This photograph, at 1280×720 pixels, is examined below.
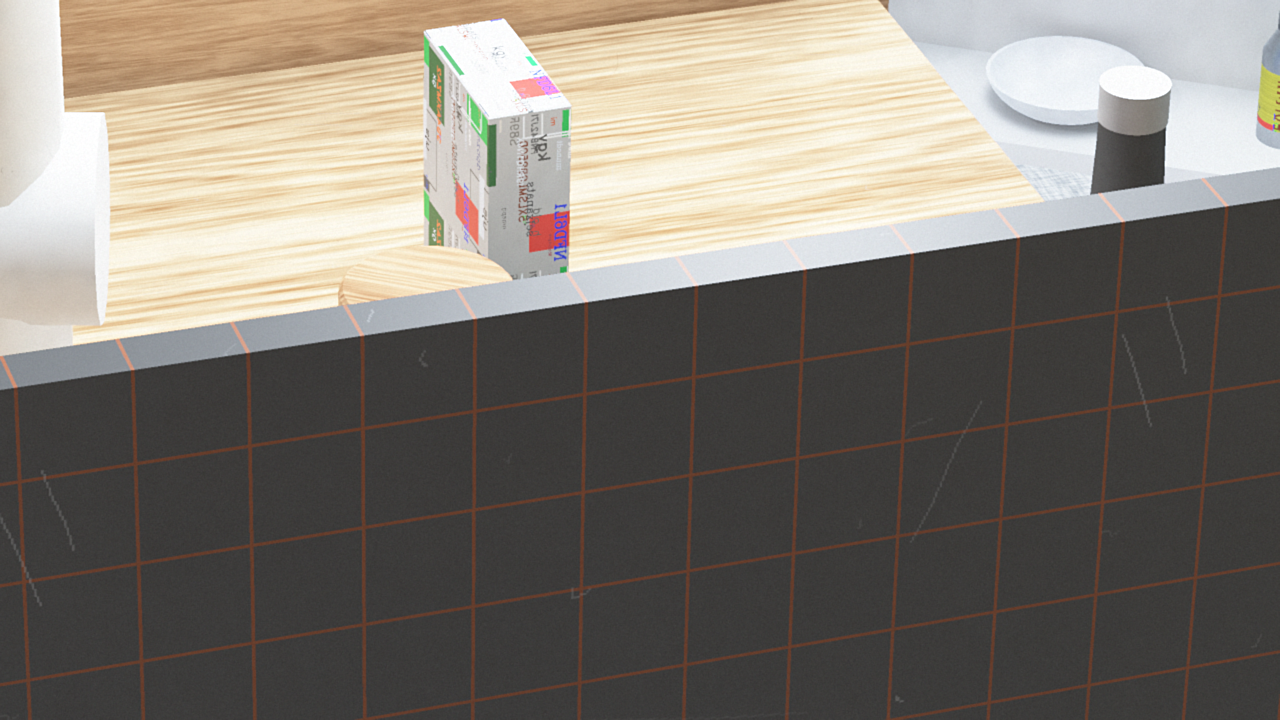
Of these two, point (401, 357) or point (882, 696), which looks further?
point (882, 696)

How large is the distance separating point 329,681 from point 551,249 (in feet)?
2.675

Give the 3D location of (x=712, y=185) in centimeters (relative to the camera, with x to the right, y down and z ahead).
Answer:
(3.7, -9.0, 282.7)

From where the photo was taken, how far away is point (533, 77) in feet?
8.366

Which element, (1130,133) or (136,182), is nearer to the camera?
(1130,133)

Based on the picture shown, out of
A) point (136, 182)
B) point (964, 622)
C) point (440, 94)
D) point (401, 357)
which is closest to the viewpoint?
point (401, 357)

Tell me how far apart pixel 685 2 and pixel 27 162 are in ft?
2.260

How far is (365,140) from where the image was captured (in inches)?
112.67

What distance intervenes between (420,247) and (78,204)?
192 mm

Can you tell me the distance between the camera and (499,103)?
99.48 inches

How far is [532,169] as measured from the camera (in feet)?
8.324

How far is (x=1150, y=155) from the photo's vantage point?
2284 millimetres

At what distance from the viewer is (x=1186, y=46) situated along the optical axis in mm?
4459

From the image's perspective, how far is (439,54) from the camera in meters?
2.572

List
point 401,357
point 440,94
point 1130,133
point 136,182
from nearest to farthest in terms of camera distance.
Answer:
point 401,357, point 1130,133, point 440,94, point 136,182

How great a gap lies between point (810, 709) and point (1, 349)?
69.0 centimetres

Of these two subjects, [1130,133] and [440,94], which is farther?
[440,94]

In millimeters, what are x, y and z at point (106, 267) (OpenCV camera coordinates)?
(-240, -42, 2459)

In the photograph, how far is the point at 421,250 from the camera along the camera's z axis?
250.7 cm

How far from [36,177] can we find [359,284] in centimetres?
17.2

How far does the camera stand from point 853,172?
2.842 m

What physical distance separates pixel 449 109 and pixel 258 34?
0.366m

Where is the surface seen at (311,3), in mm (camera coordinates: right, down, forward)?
(-175, -190, 2915)
